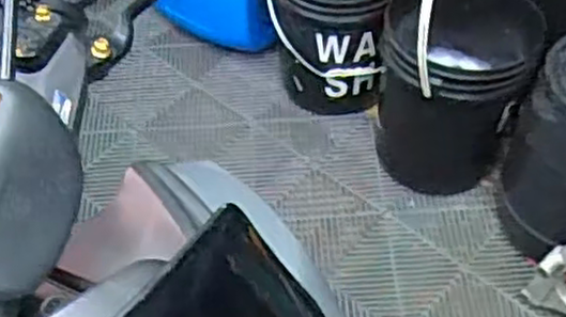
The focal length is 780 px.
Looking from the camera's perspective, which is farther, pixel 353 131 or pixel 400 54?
pixel 353 131

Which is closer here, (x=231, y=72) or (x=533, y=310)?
(x=533, y=310)

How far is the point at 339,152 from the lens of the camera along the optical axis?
175.6 centimetres

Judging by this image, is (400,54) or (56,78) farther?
(400,54)

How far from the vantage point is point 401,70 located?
4.957ft

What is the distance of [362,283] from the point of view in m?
1.574

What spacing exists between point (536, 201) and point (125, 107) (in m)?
0.963

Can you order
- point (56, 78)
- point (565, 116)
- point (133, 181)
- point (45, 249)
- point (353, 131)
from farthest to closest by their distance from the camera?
point (353, 131) > point (565, 116) > point (133, 181) > point (56, 78) > point (45, 249)

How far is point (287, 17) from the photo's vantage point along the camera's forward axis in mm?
1666

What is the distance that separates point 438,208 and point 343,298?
27.6 centimetres

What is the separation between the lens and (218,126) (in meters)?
1.841

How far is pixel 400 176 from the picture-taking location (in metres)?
1.665

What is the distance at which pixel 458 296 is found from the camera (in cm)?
153.4

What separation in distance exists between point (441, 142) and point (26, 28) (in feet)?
3.827

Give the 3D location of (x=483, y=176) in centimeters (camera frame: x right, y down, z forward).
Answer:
(41.9, 3.8, 165.3)

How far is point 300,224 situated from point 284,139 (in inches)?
9.06

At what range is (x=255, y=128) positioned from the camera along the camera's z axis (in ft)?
5.983

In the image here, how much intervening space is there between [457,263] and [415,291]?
0.108 m

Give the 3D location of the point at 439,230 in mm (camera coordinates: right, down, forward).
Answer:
(319, 146, 1612)

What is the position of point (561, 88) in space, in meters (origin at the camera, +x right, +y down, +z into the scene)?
(0.469, -0.120, 1.330)

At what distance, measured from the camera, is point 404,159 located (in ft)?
5.373

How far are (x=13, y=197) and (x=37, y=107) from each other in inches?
2.29

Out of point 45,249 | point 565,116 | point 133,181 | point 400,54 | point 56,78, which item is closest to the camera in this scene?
point 45,249
